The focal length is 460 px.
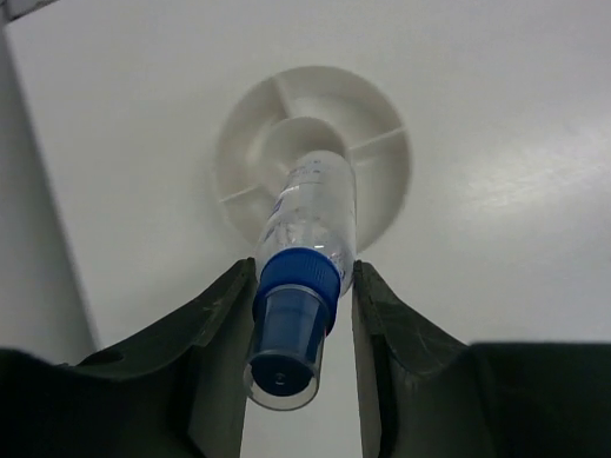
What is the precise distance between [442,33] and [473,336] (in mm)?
268

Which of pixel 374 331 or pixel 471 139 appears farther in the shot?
pixel 471 139

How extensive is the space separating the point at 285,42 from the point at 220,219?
0.177 meters

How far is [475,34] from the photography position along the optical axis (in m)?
0.395

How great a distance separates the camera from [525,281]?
0.388 metres

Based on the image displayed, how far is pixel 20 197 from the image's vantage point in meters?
0.531

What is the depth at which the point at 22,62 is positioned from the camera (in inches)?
18.84

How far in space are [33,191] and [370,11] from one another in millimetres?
436

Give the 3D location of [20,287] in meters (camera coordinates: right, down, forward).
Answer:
(-0.301, 0.062, 0.494)

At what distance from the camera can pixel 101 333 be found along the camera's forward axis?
46.4 centimetres

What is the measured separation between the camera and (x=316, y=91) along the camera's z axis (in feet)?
1.104

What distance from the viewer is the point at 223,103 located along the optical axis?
438 mm

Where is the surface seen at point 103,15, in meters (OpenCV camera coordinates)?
(-0.204, -0.215, 0.461)

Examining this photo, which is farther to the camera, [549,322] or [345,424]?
[345,424]

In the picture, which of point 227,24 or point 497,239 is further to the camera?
point 227,24

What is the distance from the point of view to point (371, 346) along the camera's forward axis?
85 millimetres

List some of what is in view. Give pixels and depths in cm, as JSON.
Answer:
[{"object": "blue cap", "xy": [300, 272], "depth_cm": 12.3}]

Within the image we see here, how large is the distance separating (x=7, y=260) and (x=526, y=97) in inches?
21.02
